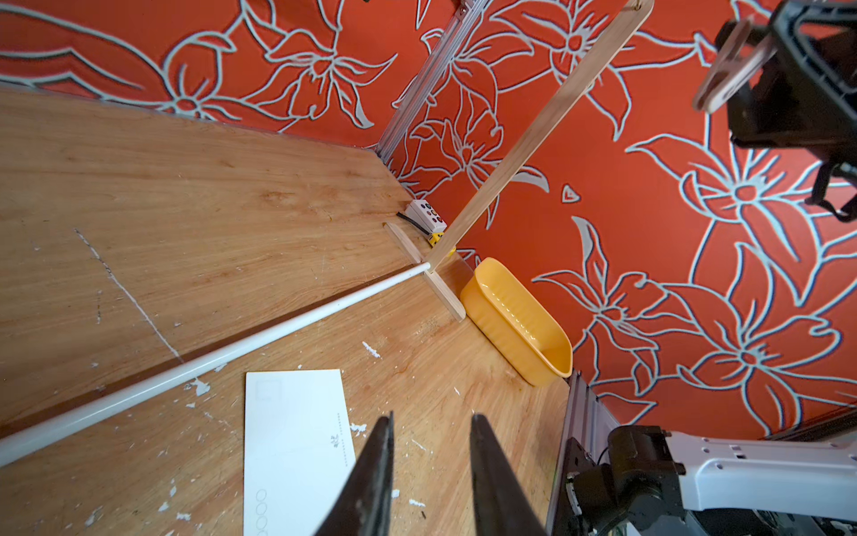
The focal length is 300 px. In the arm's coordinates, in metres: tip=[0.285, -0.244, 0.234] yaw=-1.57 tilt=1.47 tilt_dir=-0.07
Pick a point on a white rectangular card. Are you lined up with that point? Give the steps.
White rectangular card: at (299, 447)
Going straight down, the gripper lands: below the picture
Error right in the picture ≈ 0.008 m
Error up in the picture ≈ 0.083 m
Picture right, in the arm's axes = (cos(yaw), sin(yaw)) = (cos(-1.57), sin(-1.57)) = (0.001, -1.000)
Picture up, in the arm's axes = (-sin(yaw), cos(yaw)) = (1.000, 0.001)
Move = error right × picture right + error up × picture up = 0.008 × (0.001, -1.000) + 0.083 × (1.000, 0.001) = (0.083, -0.008) m
Goal = tip + move = (0.285, -0.244) + (0.083, -0.008) = (0.368, -0.252) m
Length of the move = √(0.083² + (-0.008)²) = 0.083 m
Lined up (within 0.02 m)? 0.083 ≥ 0.02, so no
